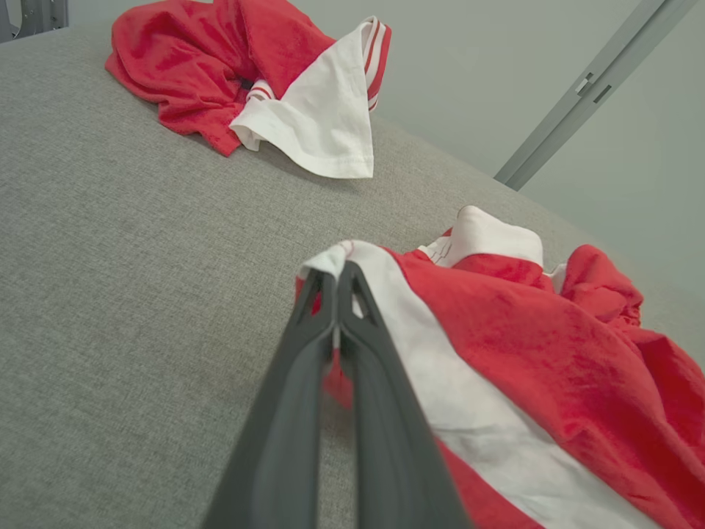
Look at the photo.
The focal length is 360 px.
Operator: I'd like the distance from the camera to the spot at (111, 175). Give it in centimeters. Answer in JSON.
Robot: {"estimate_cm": 17.5}
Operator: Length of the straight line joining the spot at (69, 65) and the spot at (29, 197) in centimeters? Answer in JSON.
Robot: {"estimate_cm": 13.1}
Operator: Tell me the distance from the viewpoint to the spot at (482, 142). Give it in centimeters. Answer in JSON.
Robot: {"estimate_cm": 68.7}
